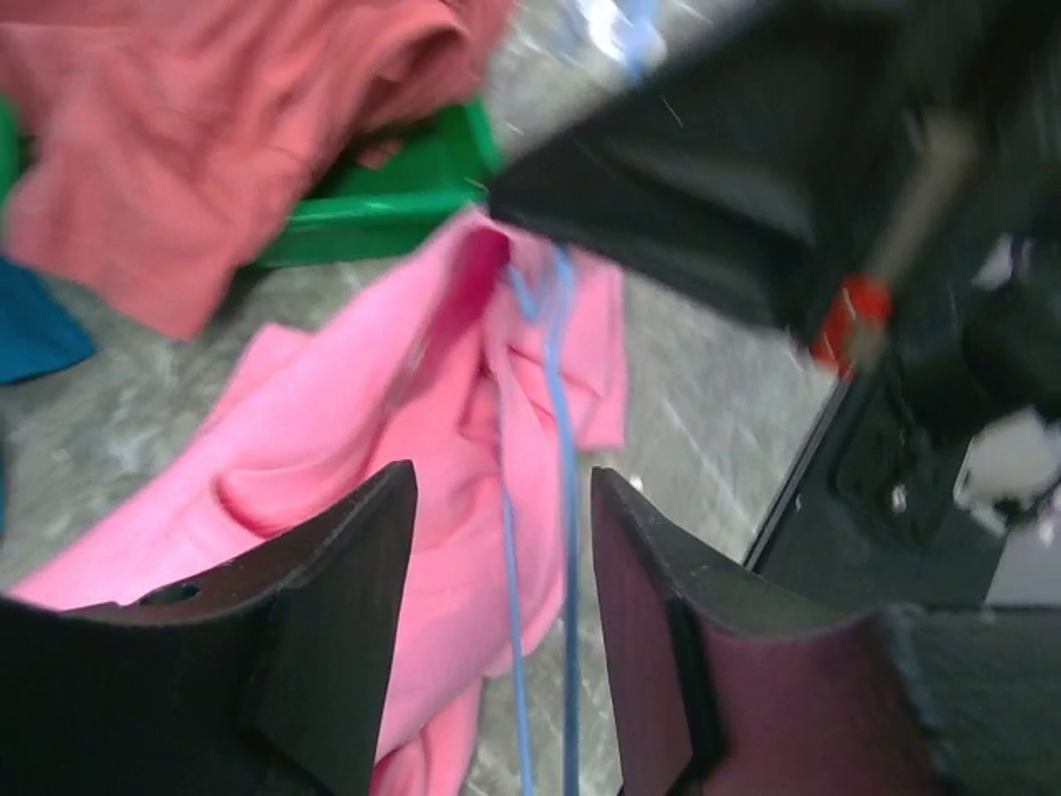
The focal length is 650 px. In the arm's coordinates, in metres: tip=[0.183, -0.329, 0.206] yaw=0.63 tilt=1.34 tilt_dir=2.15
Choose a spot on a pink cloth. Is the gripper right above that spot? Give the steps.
Pink cloth: pixel (425, 365)
Spot straight below the gripper: (448, 585)
Offset right in the image ≈ -0.017 m
Offset up in the image ≈ 0.099 m
Image right, in the arm's axes = (cos(yaw), sin(yaw)) = (cos(0.63), sin(0.63)) = (0.808, 0.589)
Image up, in the arm's axes = (-sin(yaw), cos(yaw)) = (-0.589, 0.808)
Move = offset right × image right + offset up × image up = -0.017 × (0.808, 0.589) + 0.099 × (-0.589, 0.808) = (-0.072, 0.070) m
New position = tip + move = (0.183, -0.329) + (-0.072, 0.070) = (0.111, -0.259) m
Distance to move = √((-0.072)² + 0.070²) = 0.100 m
Lined up (within 0.02 m)? 0.100 ≥ 0.02, so no
